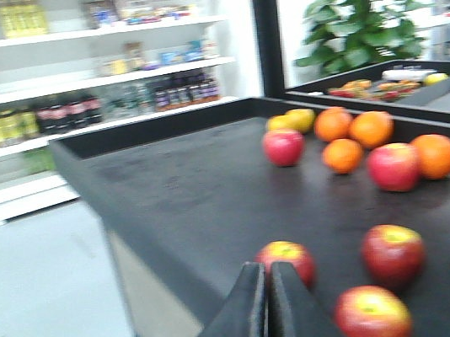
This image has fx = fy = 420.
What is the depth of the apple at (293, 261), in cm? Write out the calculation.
Actual size ≈ 7.0 cm
Edges: (260, 250), (314, 269)
Size in the image = √((314 − 260)² + (269 − 250)²) = 57 px
Depth = focal length × actual size ÷ size in the image = 420 × 7.0 ÷ 57 = 51.6 cm
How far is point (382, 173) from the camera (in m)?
0.78
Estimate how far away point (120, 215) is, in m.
0.72
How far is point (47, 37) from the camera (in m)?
2.48
